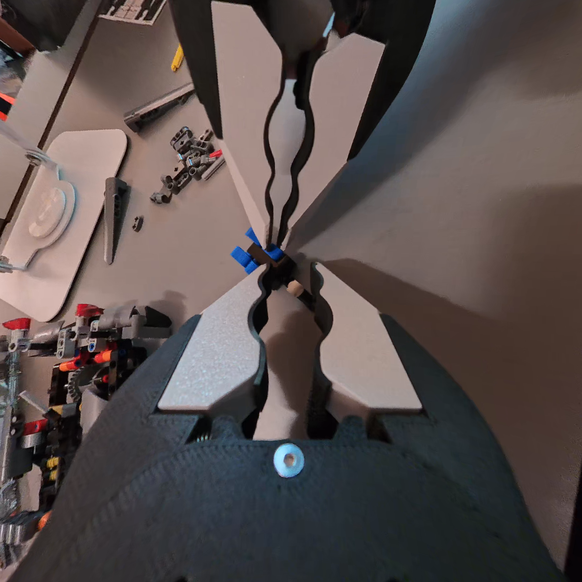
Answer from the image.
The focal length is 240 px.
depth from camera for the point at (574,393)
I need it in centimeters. 10.6
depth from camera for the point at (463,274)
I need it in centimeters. 13.0
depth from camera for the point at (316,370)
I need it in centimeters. 7.3
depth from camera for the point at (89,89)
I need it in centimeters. 33.0
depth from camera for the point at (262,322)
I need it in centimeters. 11.0
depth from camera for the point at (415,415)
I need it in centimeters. 6.2
